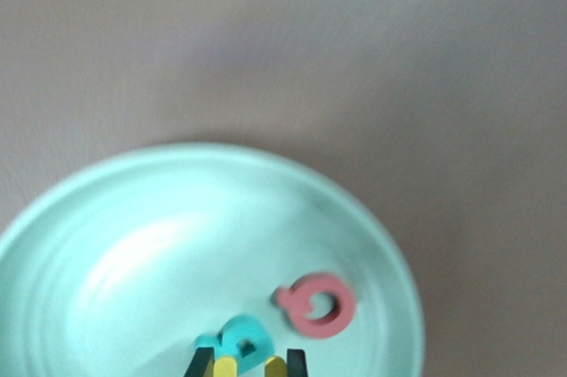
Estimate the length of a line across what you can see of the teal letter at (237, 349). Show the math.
True span: about 2.5 cm
Opposite edges: (224, 325), (248, 370)
Span in the image = sqrt((248 - 224)^2 + (370 - 325)^2) = 51 px
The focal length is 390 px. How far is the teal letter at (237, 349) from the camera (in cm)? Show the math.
Depth = focal length * true span / span in the image = 390 * 2.5 / 51 = 19.1 cm
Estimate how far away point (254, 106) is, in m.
0.171
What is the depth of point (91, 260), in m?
0.176
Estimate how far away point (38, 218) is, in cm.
14.9
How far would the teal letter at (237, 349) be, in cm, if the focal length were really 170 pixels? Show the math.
Depth = focal length * true span / span in the image = 170 * 2.5 / 51 = 8.3 cm
